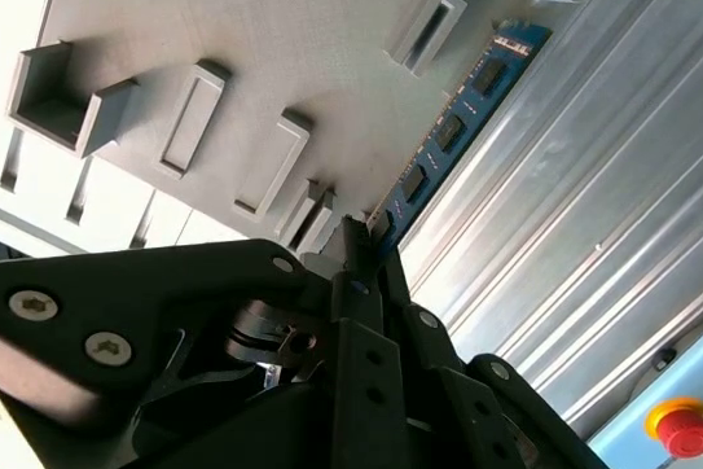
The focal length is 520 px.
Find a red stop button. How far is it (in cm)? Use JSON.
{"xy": [686, 430], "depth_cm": 30.0}
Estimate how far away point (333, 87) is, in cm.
25.3
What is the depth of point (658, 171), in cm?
27.4
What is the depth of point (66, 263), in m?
0.086
